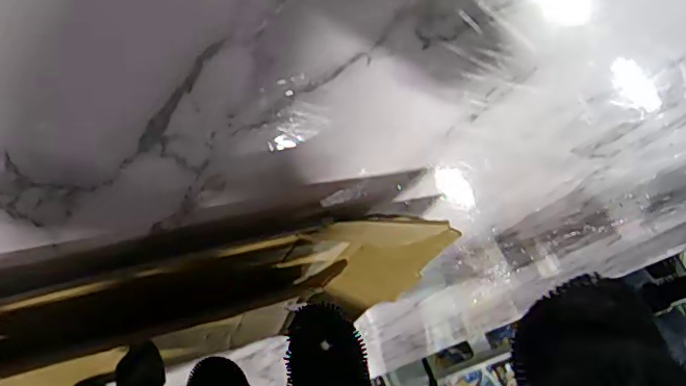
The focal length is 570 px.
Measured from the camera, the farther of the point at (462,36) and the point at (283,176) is the point at (283,176).
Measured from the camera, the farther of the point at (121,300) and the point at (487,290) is the point at (487,290).
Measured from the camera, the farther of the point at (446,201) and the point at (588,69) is the point at (446,201).
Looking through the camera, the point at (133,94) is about 0.102 m away.
